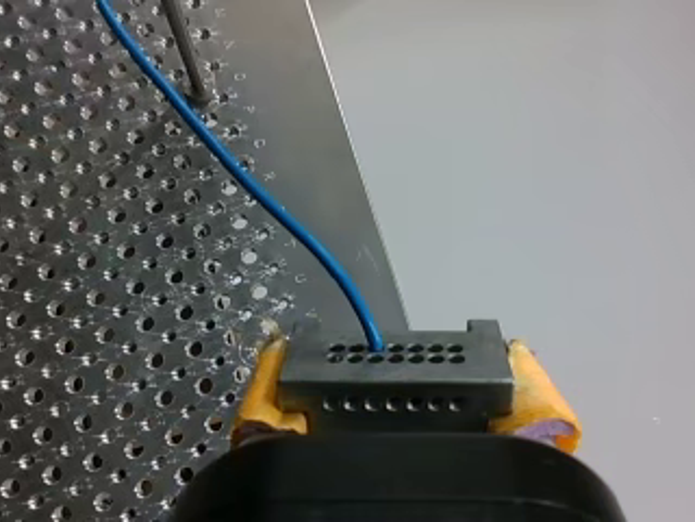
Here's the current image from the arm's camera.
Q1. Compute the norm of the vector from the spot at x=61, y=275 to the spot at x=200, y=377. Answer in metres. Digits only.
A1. 0.089

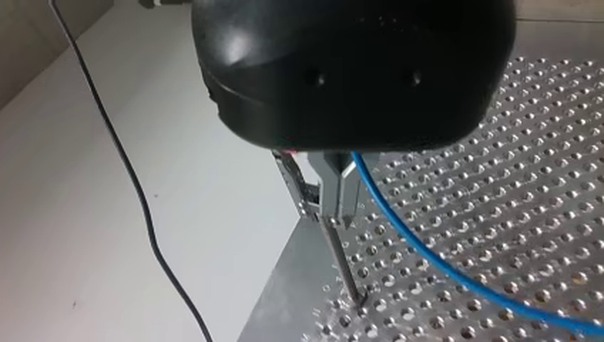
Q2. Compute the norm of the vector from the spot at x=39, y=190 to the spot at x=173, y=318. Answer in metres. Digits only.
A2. 0.903

